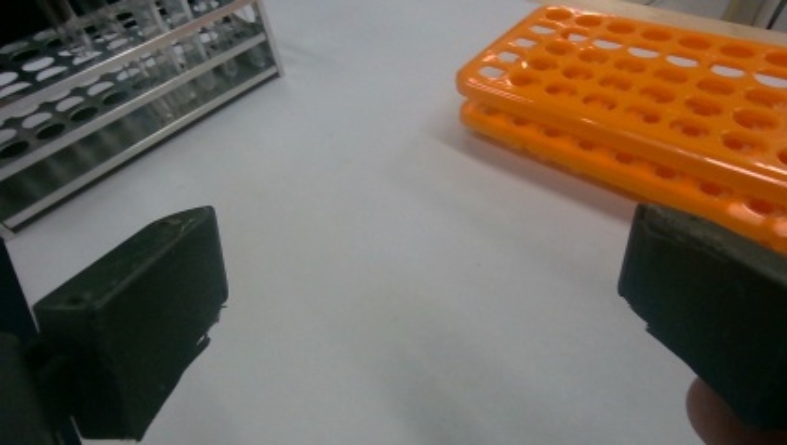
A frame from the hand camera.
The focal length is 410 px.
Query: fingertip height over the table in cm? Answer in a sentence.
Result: The tips are 9.2 cm up.
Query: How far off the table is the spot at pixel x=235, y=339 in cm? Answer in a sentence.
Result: Its height is 0.0 cm.
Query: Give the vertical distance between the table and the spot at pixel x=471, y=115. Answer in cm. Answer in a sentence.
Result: Its height is 2.1 cm.
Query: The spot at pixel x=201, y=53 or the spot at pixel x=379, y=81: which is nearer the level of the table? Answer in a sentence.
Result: It's the spot at pixel x=379, y=81.
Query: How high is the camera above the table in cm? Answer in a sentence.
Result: It's 18.1 cm up.
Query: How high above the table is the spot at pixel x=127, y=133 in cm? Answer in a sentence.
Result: Its height is 2.0 cm.
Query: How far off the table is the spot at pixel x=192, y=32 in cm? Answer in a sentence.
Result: Its height is 6.6 cm.
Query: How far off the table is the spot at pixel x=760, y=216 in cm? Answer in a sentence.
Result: Its height is 2.2 cm.
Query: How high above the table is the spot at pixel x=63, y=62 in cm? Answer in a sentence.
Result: Its height is 7.4 cm.
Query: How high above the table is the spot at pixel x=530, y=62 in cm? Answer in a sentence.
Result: Its height is 4.8 cm.
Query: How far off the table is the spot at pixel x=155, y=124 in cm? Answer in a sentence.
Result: It's 1.7 cm up.
